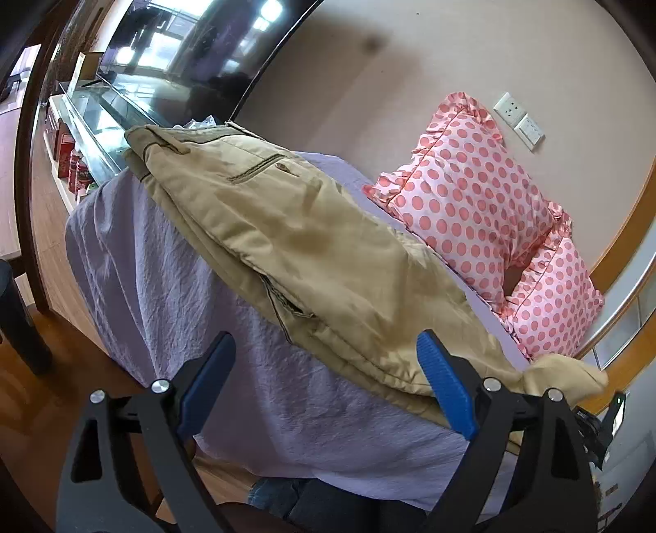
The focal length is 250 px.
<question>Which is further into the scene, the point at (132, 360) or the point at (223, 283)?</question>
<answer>The point at (132, 360).</answer>
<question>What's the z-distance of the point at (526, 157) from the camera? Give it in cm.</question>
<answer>About 50.7 cm.</answer>
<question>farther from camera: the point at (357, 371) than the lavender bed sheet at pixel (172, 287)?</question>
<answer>No.</answer>
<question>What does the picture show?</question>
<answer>A khaki garment lies spread on a purple sheet beside two polka-dot pillows, with black and blue gripper jaws in the foreground.</answer>
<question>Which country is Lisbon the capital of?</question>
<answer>Portugal</answer>
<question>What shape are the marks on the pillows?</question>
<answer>They are round dots.</answer>
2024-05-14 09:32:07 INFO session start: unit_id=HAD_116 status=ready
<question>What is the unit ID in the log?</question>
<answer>HAD_116</answer>
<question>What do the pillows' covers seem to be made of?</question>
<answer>Fabric</answer>
